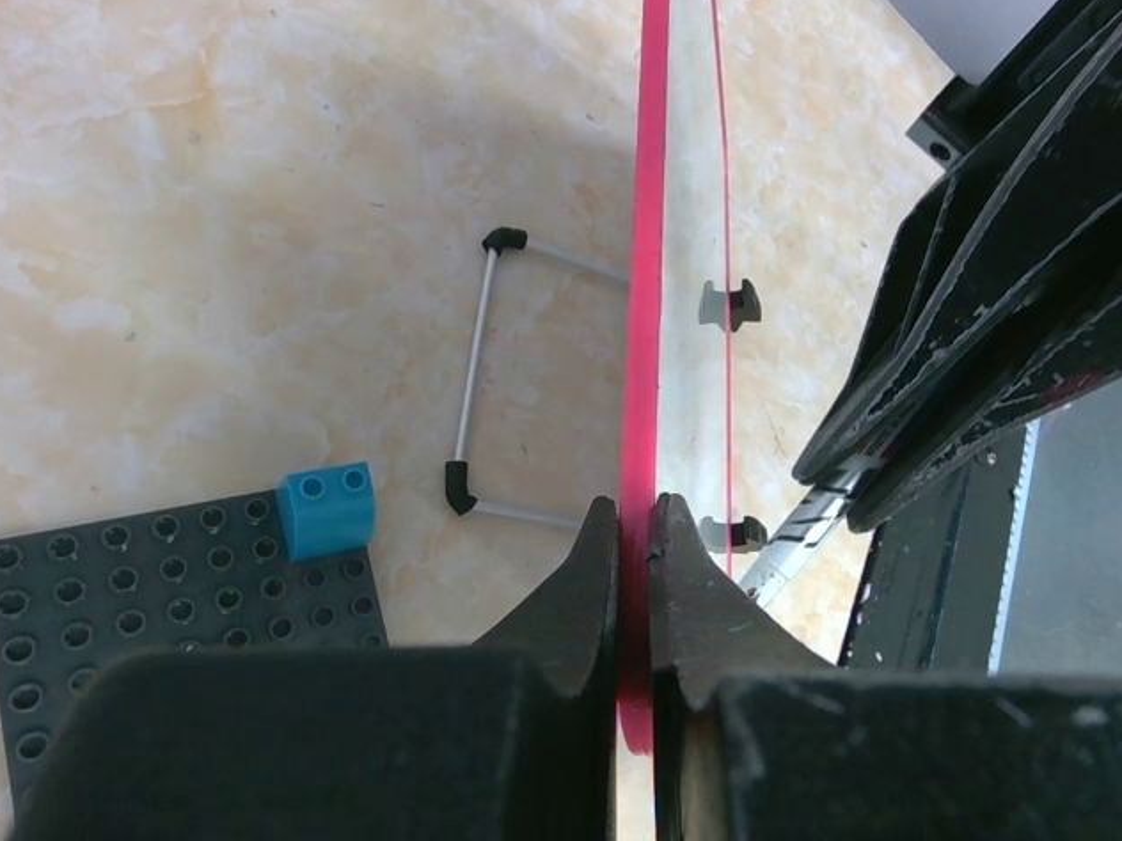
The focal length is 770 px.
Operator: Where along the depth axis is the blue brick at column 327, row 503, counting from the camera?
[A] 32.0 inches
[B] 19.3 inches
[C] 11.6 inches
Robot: C
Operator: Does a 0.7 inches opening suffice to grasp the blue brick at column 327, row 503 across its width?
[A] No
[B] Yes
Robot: A
